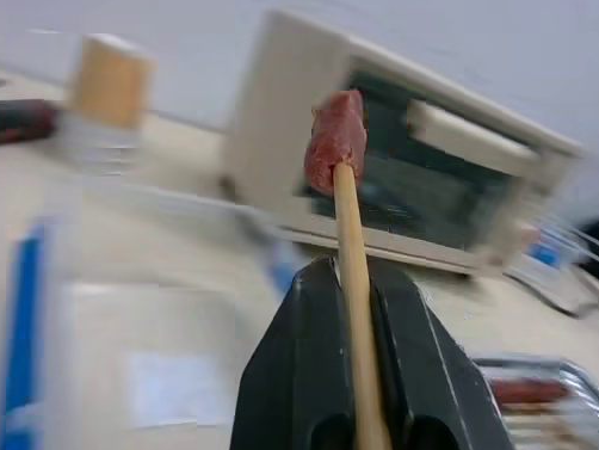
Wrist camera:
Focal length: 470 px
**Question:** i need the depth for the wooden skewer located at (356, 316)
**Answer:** 74 mm

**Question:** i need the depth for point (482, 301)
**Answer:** 490 mm

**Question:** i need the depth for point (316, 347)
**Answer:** 65 mm

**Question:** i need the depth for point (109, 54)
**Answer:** 416 mm

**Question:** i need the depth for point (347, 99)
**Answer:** 167 mm

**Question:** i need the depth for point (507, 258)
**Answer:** 511 mm

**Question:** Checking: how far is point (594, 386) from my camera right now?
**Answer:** 412 mm

